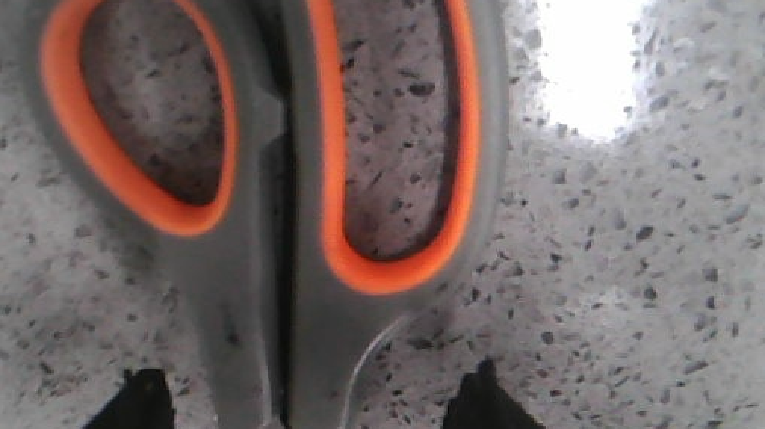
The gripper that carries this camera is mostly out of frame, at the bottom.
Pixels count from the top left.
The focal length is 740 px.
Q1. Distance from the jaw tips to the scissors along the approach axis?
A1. approximately 1.8 centimetres

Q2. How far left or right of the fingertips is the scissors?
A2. left by 0.3 centimetres

